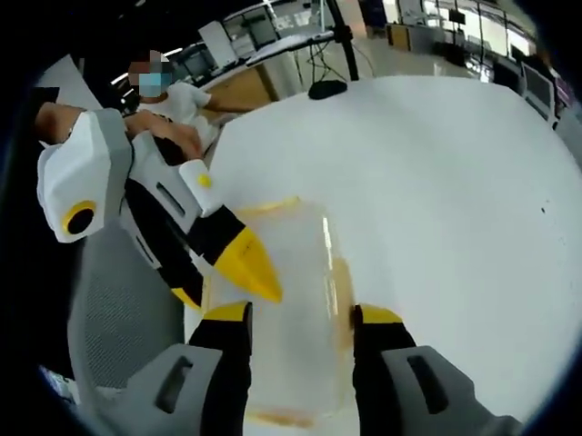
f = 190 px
Please report the distance between the lens and the spot at [423, 324]. Answer in centimetres. 13.6 cm
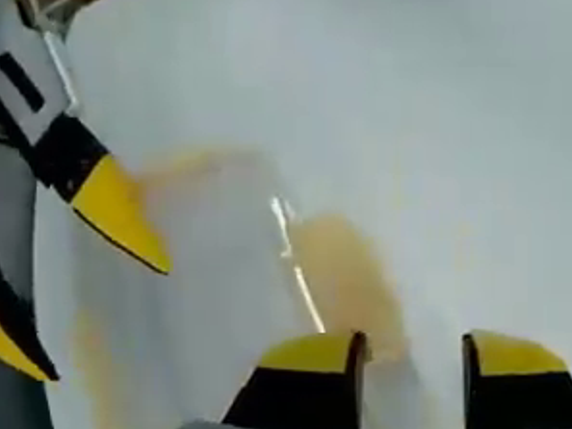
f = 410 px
Please report the distance between the lens and the spot at [141, 126]. Answer in centimetres. 32.5 cm
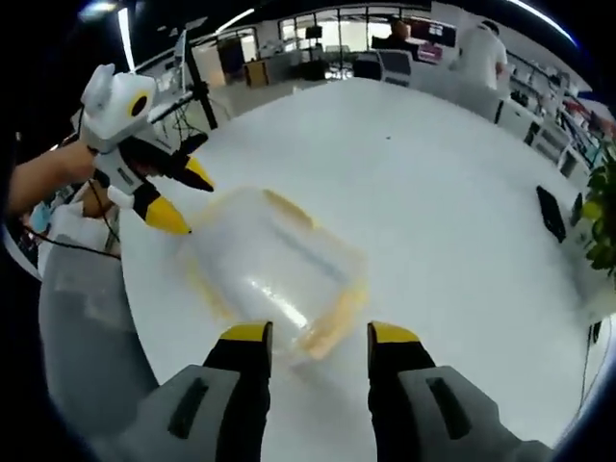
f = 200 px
Please report the distance between the lens and the spot at [290, 206]. Answer in centimetres. 29.0 cm
